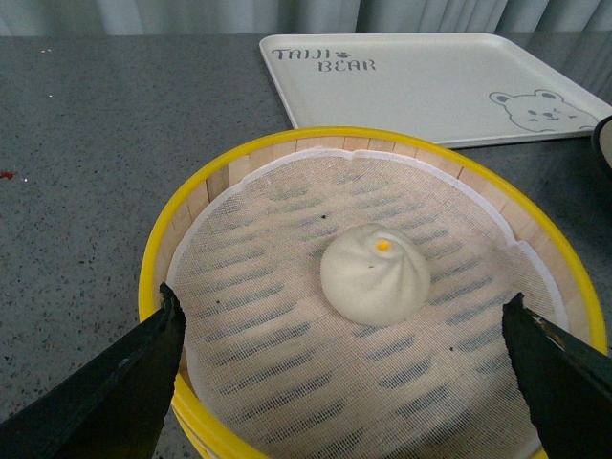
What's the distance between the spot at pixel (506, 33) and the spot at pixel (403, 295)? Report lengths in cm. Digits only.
65.7
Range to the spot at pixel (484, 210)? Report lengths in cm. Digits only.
24.9
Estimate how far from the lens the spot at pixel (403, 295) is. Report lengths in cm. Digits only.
18.4
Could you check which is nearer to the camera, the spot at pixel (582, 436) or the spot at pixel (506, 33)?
spot at pixel (582, 436)
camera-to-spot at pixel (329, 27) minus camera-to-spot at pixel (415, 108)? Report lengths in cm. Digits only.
14.1
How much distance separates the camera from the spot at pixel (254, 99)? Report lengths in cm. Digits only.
40.8
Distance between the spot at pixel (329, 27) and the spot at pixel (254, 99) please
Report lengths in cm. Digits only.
24.5
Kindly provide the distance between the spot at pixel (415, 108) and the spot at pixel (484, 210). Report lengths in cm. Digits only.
21.6
